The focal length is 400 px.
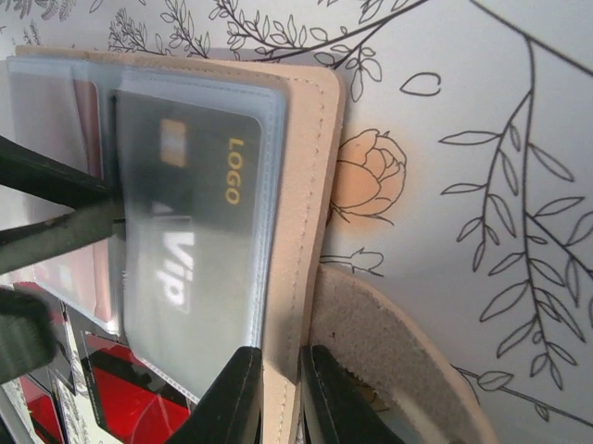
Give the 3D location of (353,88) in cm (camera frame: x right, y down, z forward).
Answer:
(1.1, -2.5, 7.6)

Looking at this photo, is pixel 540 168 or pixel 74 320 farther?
pixel 74 320

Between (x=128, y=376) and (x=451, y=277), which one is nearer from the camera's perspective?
(x=451, y=277)

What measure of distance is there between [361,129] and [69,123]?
10.2 cm

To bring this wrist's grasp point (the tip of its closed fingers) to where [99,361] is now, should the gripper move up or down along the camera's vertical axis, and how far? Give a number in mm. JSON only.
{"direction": "down", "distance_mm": 34}

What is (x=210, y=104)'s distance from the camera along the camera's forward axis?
9.1 centimetres

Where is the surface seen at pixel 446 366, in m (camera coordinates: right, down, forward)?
(0.028, 0.027, 0.075)

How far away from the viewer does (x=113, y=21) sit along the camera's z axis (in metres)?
0.125

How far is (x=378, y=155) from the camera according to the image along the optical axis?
0.248ft

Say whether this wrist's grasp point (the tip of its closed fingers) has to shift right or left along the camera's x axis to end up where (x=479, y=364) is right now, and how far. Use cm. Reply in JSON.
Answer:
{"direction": "right", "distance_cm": 3.4}

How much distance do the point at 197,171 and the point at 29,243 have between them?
7.3 centimetres

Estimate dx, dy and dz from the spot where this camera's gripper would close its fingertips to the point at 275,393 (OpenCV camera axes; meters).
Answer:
(-0.003, 0.009, 0.005)

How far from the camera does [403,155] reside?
0.238 feet

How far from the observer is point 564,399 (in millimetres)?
64

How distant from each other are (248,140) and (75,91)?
0.073m

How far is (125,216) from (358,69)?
0.272 ft

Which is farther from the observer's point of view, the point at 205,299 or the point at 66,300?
the point at 66,300

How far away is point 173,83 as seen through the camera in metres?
0.097

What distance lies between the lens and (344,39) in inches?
2.97

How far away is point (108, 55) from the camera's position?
0.122 meters

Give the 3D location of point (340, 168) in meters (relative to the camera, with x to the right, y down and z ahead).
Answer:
(0.009, -0.011, 0.082)

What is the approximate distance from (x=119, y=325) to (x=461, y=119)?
0.414 ft

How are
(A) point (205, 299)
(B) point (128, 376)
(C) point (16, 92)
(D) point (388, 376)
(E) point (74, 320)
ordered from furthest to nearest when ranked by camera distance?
(E) point (74, 320) > (B) point (128, 376) > (C) point (16, 92) > (A) point (205, 299) > (D) point (388, 376)

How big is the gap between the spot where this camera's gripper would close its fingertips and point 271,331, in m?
0.009

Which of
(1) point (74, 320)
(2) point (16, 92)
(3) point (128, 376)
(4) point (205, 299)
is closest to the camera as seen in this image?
(4) point (205, 299)

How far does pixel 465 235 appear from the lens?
0.224 ft
